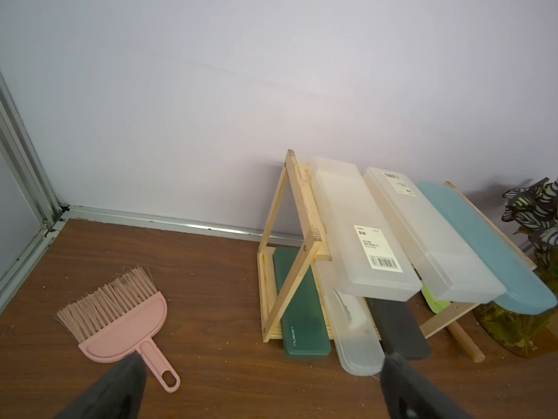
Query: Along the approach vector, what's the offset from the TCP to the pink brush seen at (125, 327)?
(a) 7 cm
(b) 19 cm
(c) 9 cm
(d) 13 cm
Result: b
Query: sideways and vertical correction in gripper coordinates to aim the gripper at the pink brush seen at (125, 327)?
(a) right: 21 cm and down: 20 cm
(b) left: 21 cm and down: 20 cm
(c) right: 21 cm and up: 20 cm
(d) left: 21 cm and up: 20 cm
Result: b
